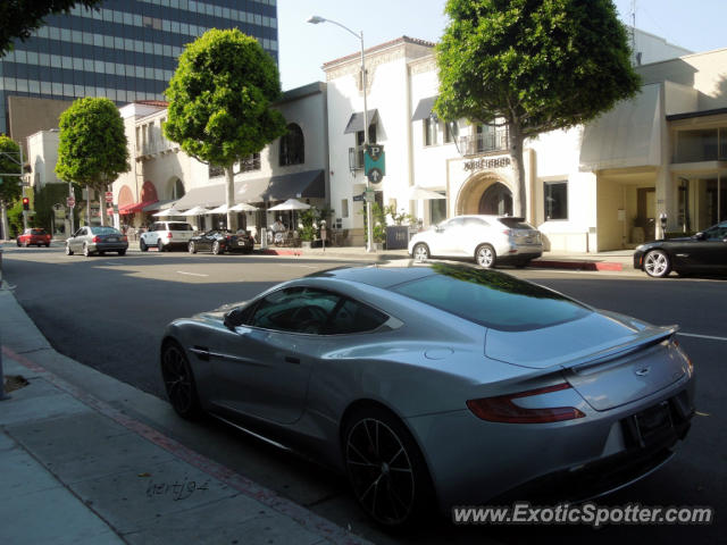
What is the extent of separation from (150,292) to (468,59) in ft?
40.6

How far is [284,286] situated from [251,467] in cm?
133

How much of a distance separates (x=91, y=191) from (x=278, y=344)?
69.4 metres

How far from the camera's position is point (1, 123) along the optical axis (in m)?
78.2

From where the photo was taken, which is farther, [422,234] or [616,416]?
[422,234]

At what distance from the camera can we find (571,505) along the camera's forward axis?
3039 mm

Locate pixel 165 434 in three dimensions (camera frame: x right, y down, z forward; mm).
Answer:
(-1640, 1339, 5145)

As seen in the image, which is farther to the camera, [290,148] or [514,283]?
[290,148]

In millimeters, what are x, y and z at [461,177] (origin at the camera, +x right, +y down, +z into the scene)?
(4331, -4181, 27406)

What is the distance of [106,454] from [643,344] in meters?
3.69

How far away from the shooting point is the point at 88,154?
50.1 metres

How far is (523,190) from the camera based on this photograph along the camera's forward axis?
22375 mm

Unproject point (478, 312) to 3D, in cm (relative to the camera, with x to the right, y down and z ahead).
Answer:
(68, 24, 366)

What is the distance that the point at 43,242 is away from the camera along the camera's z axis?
50.8 metres

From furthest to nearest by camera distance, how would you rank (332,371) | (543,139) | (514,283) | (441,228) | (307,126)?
(307,126) → (543,139) → (441,228) → (514,283) → (332,371)

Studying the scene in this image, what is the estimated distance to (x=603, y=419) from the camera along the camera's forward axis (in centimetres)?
290

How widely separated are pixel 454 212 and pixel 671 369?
24593mm

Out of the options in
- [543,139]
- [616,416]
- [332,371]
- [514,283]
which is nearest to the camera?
[616,416]

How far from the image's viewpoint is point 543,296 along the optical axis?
13.5ft

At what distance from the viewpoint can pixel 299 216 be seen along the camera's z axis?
35812 millimetres

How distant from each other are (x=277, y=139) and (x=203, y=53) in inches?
262

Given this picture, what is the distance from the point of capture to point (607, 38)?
19.7m

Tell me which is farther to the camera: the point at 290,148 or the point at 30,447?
the point at 290,148
